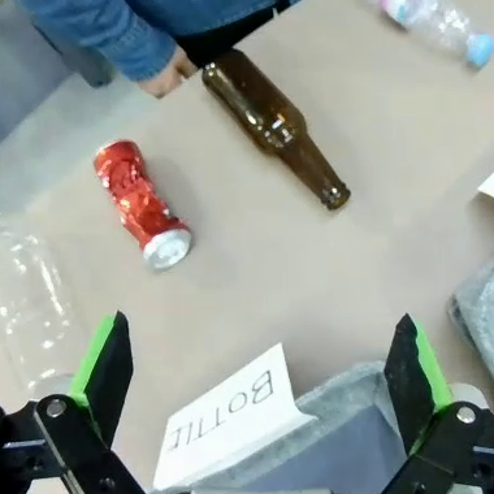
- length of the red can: 139 millimetres.
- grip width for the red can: 42 millimetres.
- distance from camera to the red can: 443 millimetres.
